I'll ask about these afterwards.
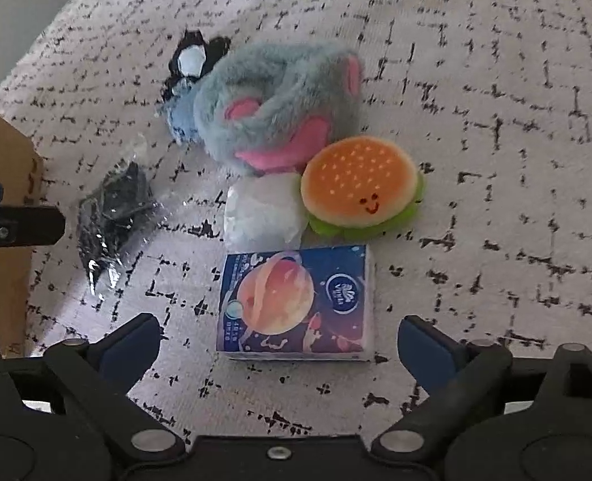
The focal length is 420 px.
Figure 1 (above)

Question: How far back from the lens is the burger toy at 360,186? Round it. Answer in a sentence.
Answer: The photo places the burger toy at 360,186 at a depth of 20 cm.

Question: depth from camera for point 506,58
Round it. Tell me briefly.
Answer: The camera sees point 506,58 at a depth of 25 cm.

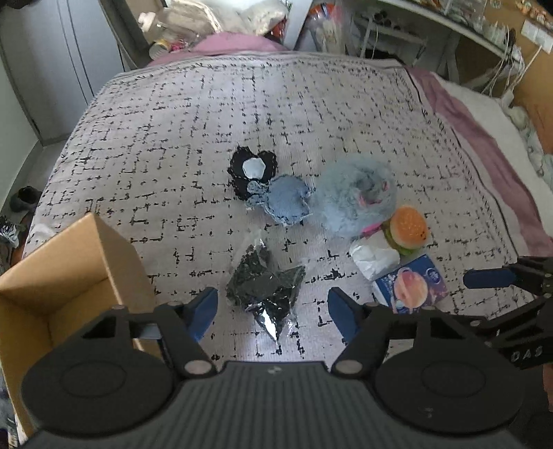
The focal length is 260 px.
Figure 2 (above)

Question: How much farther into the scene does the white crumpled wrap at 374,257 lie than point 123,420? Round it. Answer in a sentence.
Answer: Along the viewing axis, the white crumpled wrap at 374,257 lies beyond point 123,420 by 20 cm.

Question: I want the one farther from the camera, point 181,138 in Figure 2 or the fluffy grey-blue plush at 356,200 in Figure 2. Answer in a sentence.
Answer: Comparing the fluffy grey-blue plush at 356,200 in Figure 2 and point 181,138 in Figure 2, the more distant object is point 181,138 in Figure 2.

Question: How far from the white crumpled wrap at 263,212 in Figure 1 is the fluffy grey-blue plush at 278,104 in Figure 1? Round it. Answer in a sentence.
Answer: The distance of the fluffy grey-blue plush at 278,104 in Figure 1 from the white crumpled wrap at 263,212 in Figure 1 is about 6 cm.

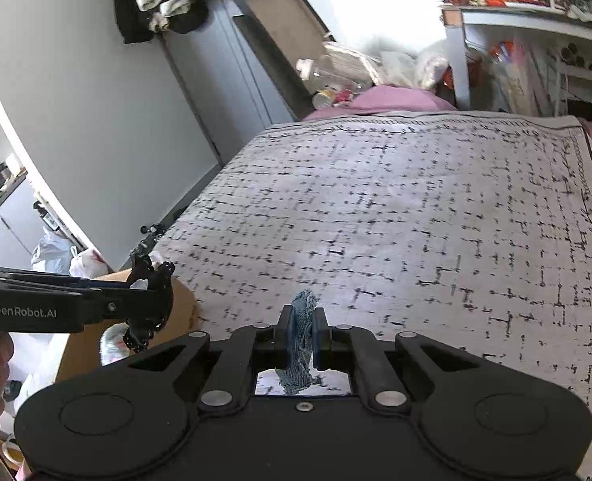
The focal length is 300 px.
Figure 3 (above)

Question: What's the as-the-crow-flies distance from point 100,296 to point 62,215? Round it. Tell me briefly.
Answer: From point 100,296 to point 62,215 it is 147 cm.

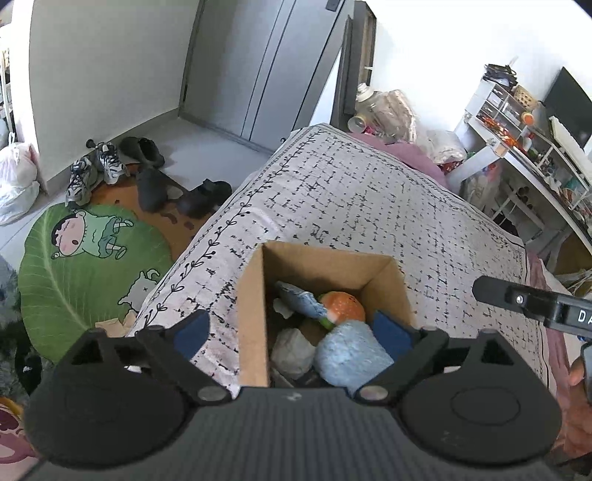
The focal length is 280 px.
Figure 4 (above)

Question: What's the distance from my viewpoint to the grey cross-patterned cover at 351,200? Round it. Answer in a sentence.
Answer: The photo places the grey cross-patterned cover at 351,200 at a depth of 53 cm.

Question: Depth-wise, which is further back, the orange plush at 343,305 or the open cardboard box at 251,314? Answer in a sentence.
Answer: Comparing how far the orange plush at 343,305 and the open cardboard box at 251,314 are from the camera, the farther is the orange plush.

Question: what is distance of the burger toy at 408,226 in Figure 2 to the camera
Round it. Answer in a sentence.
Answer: The burger toy at 408,226 in Figure 2 is at a depth of 24 cm.

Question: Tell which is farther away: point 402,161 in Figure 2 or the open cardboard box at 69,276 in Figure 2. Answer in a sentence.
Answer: Of point 402,161 in Figure 2 and the open cardboard box at 69,276 in Figure 2, the one sitting further away is point 402,161 in Figure 2.

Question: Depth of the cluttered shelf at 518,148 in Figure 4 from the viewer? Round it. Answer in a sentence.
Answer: The cluttered shelf at 518,148 in Figure 4 is at a depth of 79 cm.

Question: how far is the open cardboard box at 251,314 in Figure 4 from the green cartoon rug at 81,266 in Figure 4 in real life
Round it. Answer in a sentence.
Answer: The distance from the green cartoon rug at 81,266 in Figure 4 to the open cardboard box at 251,314 in Figure 4 is 80 cm.

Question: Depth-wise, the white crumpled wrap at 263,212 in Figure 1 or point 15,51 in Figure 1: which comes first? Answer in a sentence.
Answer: Of the two, the white crumpled wrap at 263,212 in Figure 1 and point 15,51 in Figure 1, the one nearest the camera is the white crumpled wrap at 263,212 in Figure 1.

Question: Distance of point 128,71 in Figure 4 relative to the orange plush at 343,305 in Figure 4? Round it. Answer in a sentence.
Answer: The direct distance between the orange plush at 343,305 in Figure 4 and point 128,71 in Figure 4 works out to 130 cm.

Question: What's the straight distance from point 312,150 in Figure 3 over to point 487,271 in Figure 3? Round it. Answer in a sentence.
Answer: distance from point 312,150 in Figure 3 to point 487,271 in Figure 3 is roughly 41 cm

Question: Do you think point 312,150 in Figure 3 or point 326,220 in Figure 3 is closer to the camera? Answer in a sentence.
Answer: Measured from the camera, the closer of point 312,150 in Figure 3 and point 326,220 in Figure 3 is point 326,220 in Figure 3.

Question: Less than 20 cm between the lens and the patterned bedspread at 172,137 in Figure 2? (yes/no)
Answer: no

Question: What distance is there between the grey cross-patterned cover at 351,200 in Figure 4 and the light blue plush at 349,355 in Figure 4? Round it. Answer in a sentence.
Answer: Taking depth into account, the grey cross-patterned cover at 351,200 in Figure 4 and the light blue plush at 349,355 in Figure 4 are 36 cm apart.

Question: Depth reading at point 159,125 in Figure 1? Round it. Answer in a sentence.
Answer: Seen from the camera, point 159,125 in Figure 1 lies at a depth of 32 cm.

